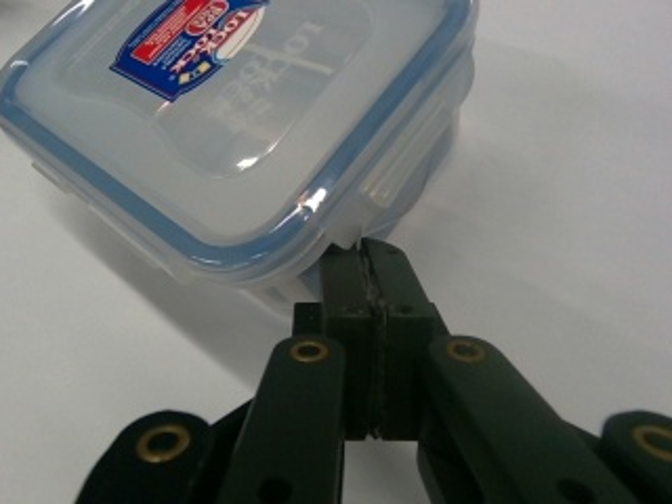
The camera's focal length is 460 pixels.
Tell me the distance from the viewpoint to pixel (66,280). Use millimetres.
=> 162 millimetres.
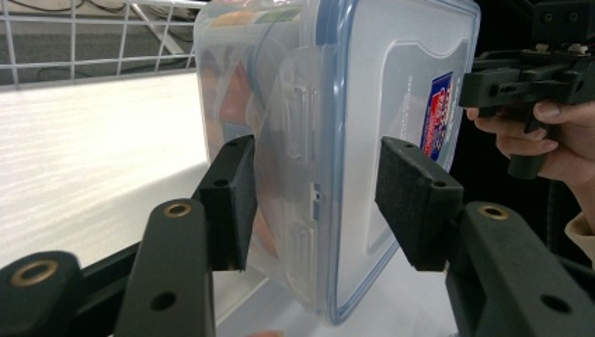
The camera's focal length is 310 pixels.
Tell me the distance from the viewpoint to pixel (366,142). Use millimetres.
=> 136 millimetres.
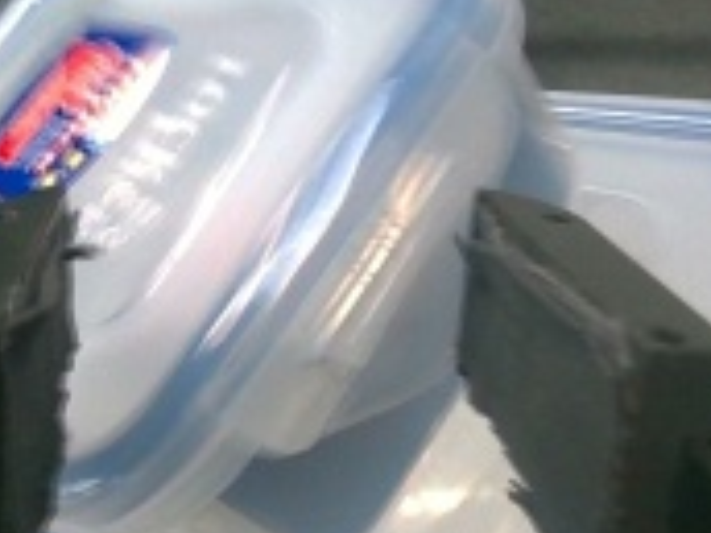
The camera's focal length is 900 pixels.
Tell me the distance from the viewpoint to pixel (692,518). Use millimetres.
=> 80 millimetres.
